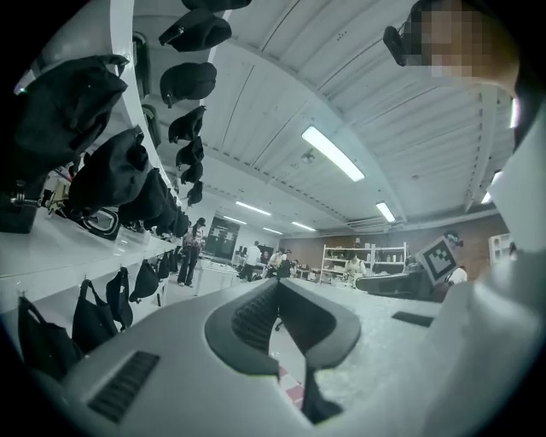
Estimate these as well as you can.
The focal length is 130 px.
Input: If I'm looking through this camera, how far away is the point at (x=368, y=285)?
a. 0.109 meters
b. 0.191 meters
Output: b
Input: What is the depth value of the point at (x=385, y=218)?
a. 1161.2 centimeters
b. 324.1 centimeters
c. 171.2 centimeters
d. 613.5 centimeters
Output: b
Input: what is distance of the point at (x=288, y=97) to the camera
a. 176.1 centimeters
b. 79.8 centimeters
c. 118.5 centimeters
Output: c
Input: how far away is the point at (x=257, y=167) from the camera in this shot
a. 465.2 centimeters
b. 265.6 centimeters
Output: b
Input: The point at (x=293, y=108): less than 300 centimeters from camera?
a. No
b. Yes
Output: b
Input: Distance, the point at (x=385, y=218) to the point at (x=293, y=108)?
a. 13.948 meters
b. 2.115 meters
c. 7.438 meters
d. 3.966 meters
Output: d
